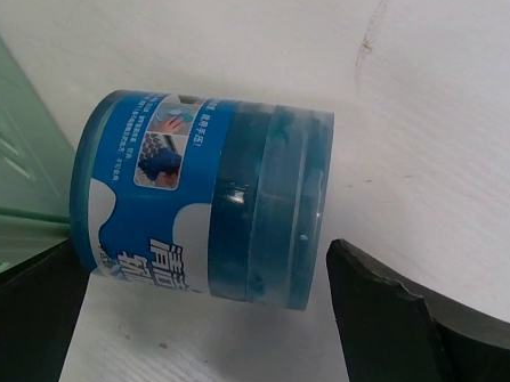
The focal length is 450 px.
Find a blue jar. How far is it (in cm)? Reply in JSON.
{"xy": [204, 200], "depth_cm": 11.6}
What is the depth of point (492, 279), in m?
0.16
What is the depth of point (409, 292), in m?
0.10
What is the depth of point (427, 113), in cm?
17.3
